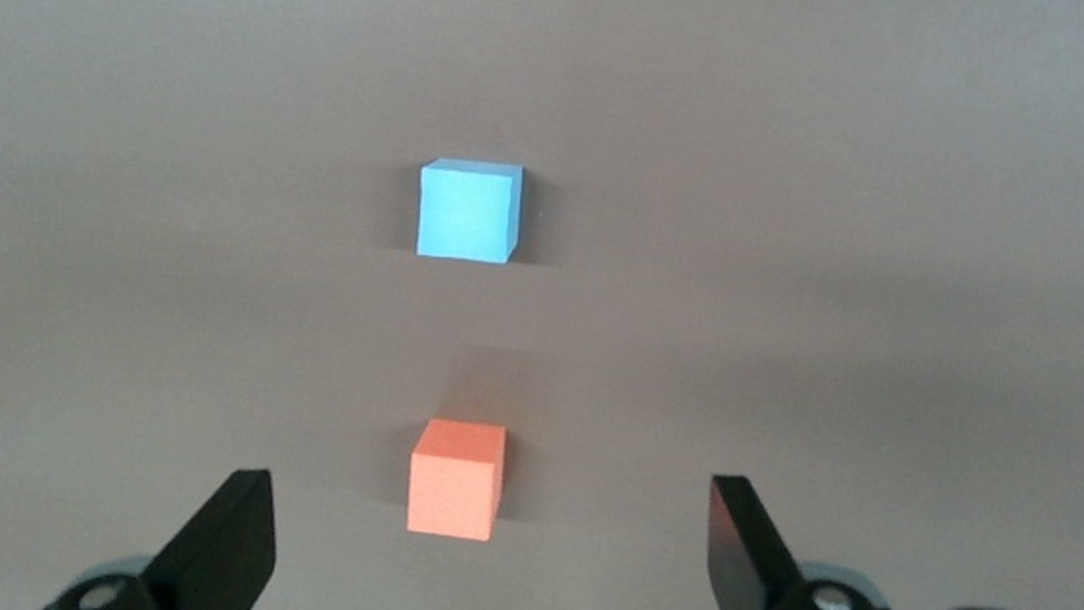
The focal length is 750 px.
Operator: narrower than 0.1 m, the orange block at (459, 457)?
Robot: Yes
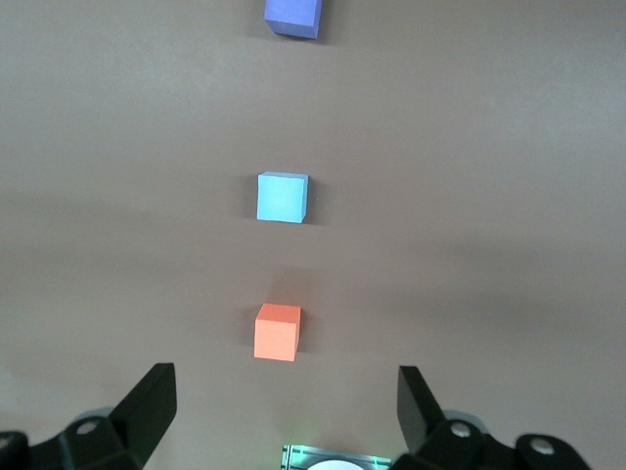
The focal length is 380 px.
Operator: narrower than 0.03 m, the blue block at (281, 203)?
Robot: No
